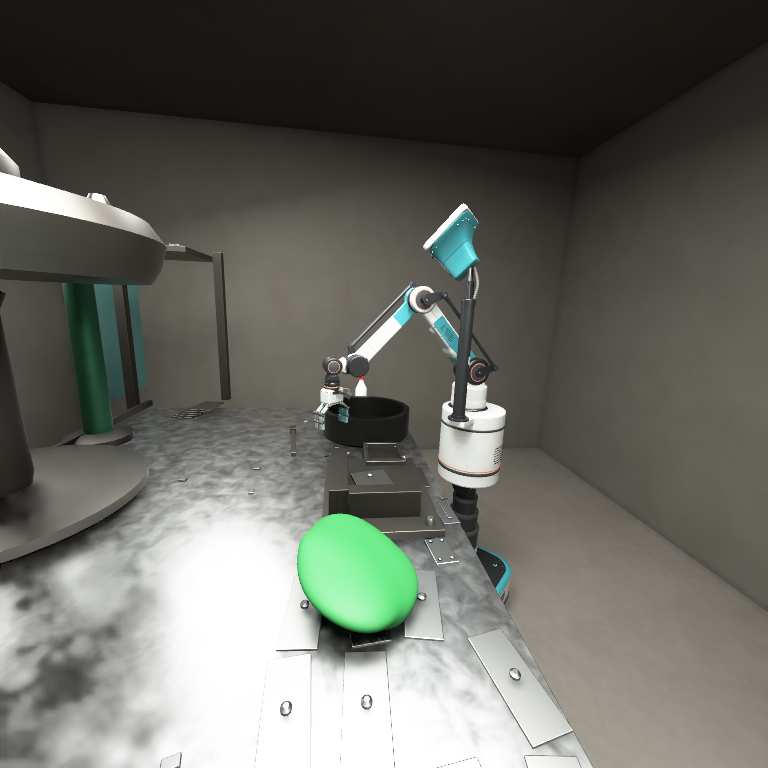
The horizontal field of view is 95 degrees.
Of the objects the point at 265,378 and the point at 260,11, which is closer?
the point at 260,11

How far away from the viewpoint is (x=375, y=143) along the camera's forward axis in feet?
10.306

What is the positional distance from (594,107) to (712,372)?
205.5 centimetres

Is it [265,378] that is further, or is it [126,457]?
[265,378]

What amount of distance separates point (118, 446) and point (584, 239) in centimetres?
388.5

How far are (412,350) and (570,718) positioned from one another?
281.2 cm

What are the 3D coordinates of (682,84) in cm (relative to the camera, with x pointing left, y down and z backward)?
(-194.2, -194.8, -227.0)

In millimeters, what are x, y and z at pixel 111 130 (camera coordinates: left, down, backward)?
(2255, -2098, -2887)

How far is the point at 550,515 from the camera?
2.676m

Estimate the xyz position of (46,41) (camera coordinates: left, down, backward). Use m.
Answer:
(2.046, -2.076, -2.115)

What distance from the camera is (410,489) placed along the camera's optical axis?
3.492ft

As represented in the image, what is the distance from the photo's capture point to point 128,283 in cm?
119.6

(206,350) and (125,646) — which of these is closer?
(125,646)

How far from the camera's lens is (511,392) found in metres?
3.825

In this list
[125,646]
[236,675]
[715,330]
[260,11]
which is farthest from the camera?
[715,330]

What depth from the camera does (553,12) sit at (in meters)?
1.769

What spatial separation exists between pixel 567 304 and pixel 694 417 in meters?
1.646

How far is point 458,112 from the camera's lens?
269.3cm

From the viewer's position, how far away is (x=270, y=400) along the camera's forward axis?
3527 mm

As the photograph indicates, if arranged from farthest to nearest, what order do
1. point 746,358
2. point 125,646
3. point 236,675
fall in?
point 746,358 > point 125,646 > point 236,675

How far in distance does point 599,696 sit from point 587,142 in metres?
3.892

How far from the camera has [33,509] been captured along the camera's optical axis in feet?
3.220

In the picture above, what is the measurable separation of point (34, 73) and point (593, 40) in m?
3.636
